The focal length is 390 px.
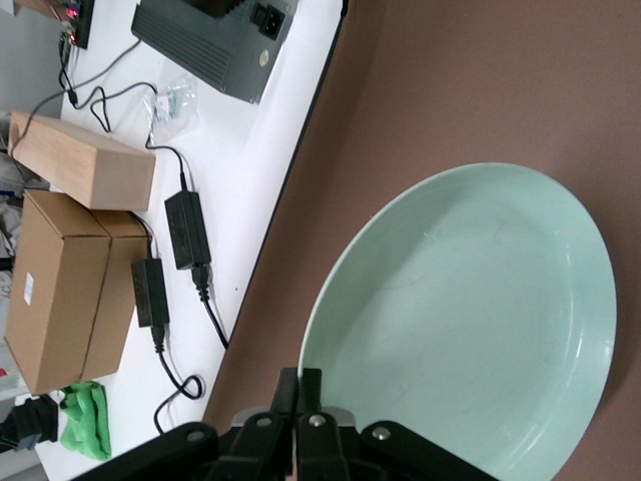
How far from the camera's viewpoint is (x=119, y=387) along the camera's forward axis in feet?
2.283

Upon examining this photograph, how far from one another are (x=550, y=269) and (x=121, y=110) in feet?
2.331

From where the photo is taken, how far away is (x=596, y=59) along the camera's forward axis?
27.0 centimetres

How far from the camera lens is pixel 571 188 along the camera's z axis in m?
0.280

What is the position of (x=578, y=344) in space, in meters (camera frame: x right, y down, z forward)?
(0.141, 0.055, 0.213)

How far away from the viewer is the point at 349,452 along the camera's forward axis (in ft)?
0.358

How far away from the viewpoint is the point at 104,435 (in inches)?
28.28

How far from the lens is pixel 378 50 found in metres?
0.372

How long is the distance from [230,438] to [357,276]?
7.7 cm

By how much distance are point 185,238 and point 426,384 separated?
0.419 m

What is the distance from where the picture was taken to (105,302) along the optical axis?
2.006 ft

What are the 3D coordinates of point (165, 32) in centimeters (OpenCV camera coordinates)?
(-20.2, -27.1, 49.1)

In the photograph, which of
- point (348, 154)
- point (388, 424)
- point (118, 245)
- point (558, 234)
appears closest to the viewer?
point (388, 424)

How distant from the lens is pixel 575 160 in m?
0.278

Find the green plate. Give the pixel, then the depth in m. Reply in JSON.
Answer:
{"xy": [470, 321], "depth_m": 0.190}

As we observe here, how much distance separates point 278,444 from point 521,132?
11.39 inches

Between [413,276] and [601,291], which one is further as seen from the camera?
[601,291]

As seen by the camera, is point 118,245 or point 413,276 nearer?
point 413,276
